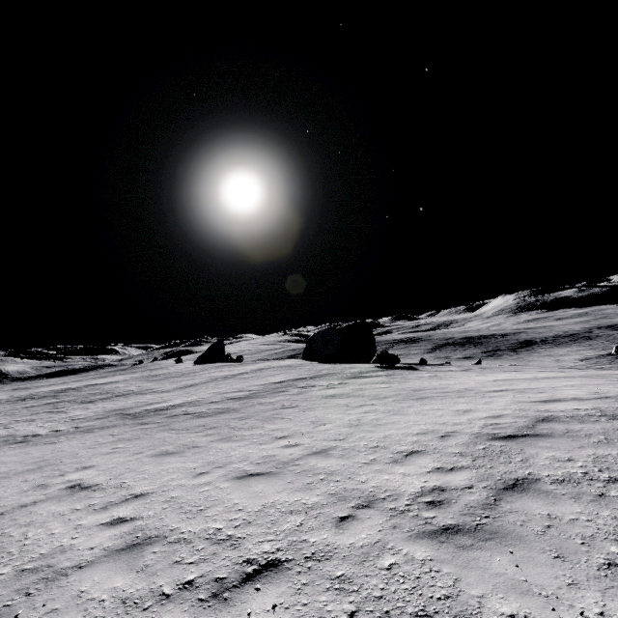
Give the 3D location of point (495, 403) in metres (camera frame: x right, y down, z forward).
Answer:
(6.27, 3.16, 10.38)

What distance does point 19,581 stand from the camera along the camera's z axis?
4059 mm

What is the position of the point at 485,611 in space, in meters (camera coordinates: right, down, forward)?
(1.57, 2.69, 2.75)

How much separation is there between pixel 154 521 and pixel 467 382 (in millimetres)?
15044

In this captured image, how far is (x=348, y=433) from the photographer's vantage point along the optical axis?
8.91m

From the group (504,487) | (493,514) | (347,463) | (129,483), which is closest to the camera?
(493,514)

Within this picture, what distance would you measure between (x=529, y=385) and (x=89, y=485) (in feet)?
52.0

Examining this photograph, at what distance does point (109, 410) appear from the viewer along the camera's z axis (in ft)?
71.7

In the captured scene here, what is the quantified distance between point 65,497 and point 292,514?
223 inches

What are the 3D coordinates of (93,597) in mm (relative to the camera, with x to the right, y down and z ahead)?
(-2473, 3303, 3541)

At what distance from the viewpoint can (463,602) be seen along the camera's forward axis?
2873 mm

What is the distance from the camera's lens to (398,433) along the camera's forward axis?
8.29m

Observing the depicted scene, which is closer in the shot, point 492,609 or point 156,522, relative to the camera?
point 492,609

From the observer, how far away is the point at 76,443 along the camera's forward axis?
12727mm

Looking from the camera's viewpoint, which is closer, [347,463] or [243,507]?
[243,507]

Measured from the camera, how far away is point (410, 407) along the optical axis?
439 inches

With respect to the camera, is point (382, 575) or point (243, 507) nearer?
point (382, 575)

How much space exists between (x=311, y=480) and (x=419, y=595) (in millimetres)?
3158

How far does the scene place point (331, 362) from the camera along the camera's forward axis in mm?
39875

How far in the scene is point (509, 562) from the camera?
10.8ft

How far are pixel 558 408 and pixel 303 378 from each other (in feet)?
60.5

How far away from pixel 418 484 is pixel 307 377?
2063 centimetres

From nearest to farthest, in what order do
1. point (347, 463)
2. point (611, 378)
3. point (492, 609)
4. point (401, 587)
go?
point (492, 609) → point (401, 587) → point (347, 463) → point (611, 378)
